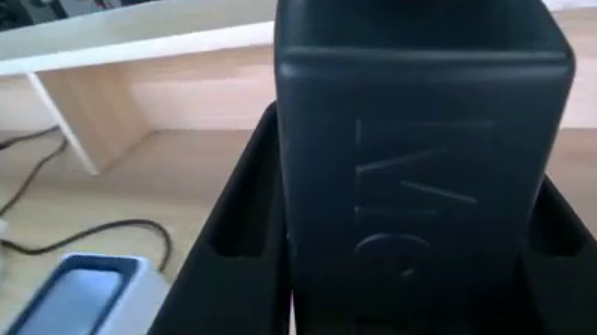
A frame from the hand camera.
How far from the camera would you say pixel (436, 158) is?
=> 6.3 centimeters
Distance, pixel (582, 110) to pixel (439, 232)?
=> 41.3 centimeters
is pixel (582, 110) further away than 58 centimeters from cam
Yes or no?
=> No
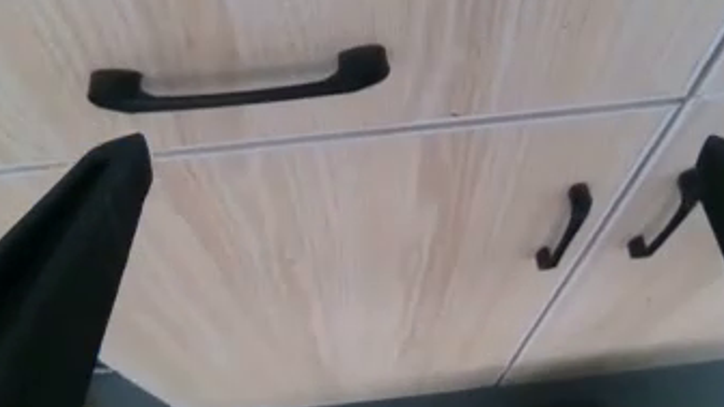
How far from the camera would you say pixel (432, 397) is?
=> 102.0 centimeters
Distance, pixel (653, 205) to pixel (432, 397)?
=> 60.0 centimeters
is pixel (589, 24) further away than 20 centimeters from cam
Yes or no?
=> Yes
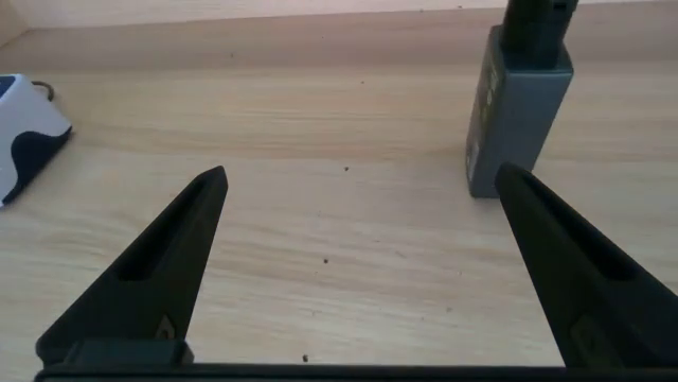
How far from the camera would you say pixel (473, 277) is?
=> 23.4 centimeters
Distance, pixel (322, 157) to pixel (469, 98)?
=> 17.0 centimeters
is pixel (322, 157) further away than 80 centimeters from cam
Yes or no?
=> No
